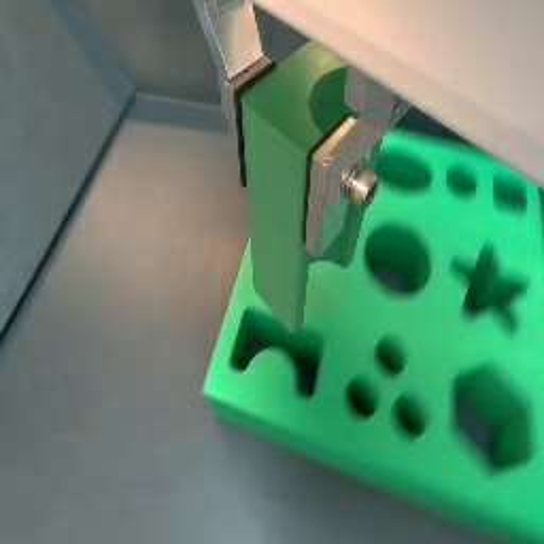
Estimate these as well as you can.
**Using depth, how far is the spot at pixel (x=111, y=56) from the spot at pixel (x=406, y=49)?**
roughly 0.444m

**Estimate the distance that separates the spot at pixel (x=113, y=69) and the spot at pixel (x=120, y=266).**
roughly 0.215m

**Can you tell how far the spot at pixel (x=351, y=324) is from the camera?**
roughly 0.242m

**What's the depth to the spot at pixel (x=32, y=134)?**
roughly 0.344m

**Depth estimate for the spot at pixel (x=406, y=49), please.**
roughly 0.069m

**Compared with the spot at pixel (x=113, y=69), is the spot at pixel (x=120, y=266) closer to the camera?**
yes

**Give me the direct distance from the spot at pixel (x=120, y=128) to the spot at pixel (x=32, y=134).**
roughly 0.094m

